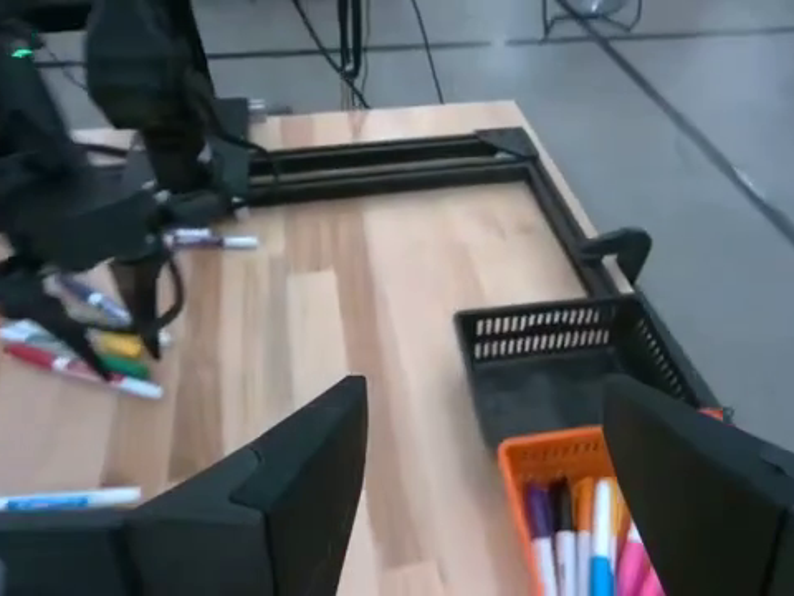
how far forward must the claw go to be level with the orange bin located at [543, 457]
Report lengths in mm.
Approximately 195 mm.
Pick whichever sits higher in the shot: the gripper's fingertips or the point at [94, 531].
The gripper's fingertips are higher in the shot.
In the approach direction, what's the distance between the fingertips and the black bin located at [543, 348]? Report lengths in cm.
About 30.4 cm, forward only.
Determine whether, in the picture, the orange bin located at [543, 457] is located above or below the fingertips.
The orange bin located at [543, 457] appears below the fingertips in the picture.
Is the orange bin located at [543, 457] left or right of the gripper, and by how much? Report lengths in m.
Roughly 0.061 m to the right.
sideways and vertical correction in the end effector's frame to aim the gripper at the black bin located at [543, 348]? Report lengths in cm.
Shift 7.9 cm to the right and 13.6 cm down.
